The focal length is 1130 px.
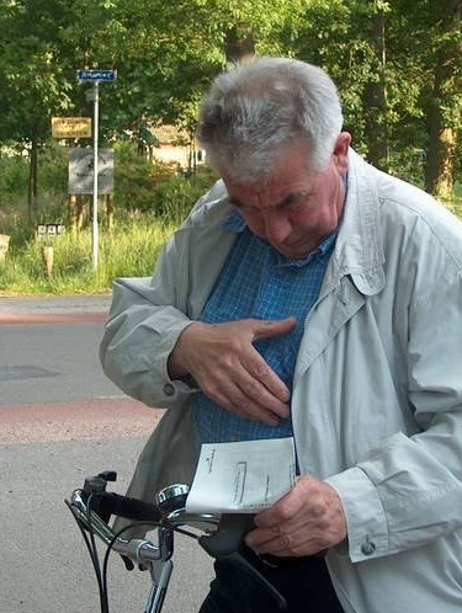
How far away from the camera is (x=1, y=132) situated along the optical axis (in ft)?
76.9

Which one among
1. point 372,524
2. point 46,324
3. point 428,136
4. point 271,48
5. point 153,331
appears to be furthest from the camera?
point 428,136

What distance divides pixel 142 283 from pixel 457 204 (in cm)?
1996

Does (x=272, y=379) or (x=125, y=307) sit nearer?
(x=272, y=379)

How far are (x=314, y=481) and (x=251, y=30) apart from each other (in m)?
18.1

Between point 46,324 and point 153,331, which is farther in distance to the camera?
point 46,324

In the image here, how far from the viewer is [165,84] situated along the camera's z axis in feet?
72.0

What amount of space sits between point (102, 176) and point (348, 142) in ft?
55.5

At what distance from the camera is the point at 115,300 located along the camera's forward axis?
2.44 meters

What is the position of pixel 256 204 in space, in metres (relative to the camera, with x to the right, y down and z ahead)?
(0.05, -0.19, 2.09)

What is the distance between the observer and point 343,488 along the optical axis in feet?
6.08

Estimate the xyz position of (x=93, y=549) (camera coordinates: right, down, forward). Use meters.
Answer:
(-0.26, 0.46, 2.15)

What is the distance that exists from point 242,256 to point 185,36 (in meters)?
17.8

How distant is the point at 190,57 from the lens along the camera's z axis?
1987 cm

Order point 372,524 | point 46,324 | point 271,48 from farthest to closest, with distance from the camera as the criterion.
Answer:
point 271,48, point 46,324, point 372,524

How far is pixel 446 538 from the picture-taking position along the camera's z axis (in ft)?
6.28

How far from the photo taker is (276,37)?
65.6ft

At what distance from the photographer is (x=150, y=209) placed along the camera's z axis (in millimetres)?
23045

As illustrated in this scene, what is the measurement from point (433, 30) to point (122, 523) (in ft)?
72.0

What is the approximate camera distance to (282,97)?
197 centimetres

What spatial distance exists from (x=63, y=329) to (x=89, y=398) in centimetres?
434

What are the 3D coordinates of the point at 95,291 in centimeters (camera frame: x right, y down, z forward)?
(-205, -23, 1718)

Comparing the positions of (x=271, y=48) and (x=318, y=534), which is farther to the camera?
(x=271, y=48)
